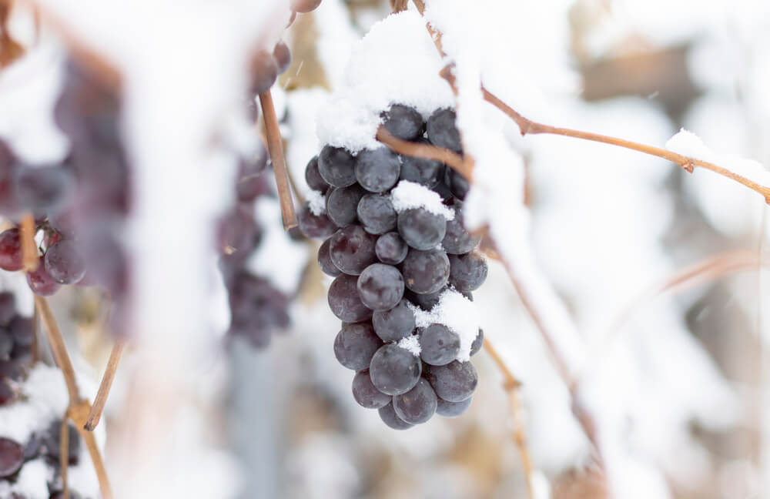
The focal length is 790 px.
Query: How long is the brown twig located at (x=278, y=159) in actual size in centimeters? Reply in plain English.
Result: around 4.5 cm
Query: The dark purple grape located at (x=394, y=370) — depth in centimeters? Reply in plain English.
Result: I'd estimate 24.7 cm.
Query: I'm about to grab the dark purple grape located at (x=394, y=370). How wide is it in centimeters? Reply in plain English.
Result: Maybe 1.5 cm.
